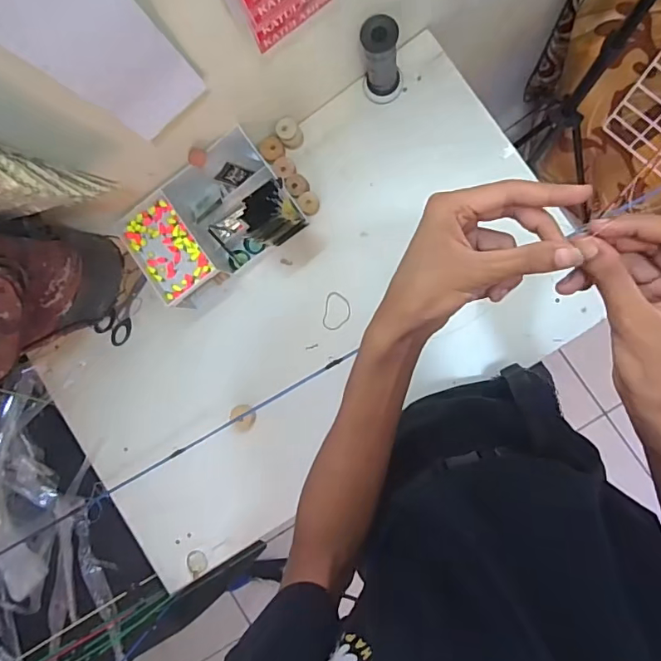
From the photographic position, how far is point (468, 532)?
0.35 m

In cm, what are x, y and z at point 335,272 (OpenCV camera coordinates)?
(0.7, -8.9, 75.9)

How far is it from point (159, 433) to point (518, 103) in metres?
1.24

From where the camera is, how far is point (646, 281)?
12.70 inches

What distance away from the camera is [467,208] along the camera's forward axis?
0.32m

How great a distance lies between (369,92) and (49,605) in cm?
92.5

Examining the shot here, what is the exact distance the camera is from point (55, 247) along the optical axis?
551 millimetres

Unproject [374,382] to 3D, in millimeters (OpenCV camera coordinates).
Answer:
(32, 38, 356)

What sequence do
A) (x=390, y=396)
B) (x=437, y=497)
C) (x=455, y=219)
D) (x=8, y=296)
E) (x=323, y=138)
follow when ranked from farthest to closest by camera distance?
(x=323, y=138) > (x=8, y=296) > (x=437, y=497) > (x=390, y=396) > (x=455, y=219)

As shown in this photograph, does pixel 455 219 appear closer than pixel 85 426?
Yes

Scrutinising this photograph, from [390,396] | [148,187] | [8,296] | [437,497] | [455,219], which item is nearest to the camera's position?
[455,219]

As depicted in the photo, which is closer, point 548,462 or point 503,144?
point 548,462

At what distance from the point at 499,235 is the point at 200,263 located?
0.45 m

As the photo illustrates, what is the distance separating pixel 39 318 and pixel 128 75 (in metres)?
0.29

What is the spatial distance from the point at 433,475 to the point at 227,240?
1.519 ft

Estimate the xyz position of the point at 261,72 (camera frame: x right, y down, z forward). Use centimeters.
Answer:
(-8.1, -30.6, 58.3)

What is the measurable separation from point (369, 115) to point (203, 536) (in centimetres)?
69.3

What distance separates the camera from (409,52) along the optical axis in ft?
2.39

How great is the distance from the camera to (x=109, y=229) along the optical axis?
679 millimetres

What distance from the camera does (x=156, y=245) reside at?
27.43 inches

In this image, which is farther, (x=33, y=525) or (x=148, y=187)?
(x=33, y=525)

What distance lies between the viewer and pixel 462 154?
2.395 feet

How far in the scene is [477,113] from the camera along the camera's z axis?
0.72 m
